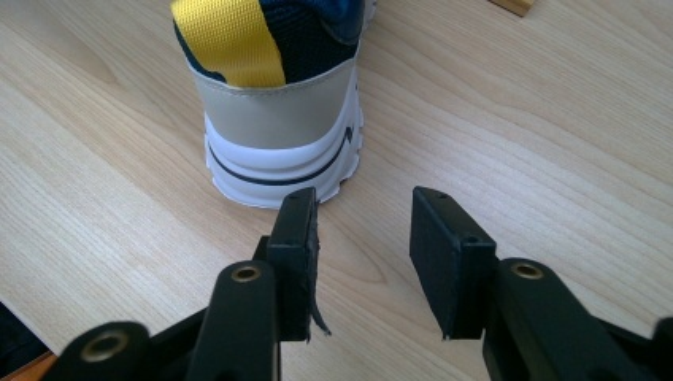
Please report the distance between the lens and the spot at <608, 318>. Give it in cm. 16.5
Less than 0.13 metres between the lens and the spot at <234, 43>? yes
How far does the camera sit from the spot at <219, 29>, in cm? 8.2
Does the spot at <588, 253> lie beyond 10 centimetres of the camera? yes
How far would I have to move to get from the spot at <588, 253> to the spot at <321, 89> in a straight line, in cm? 15.7
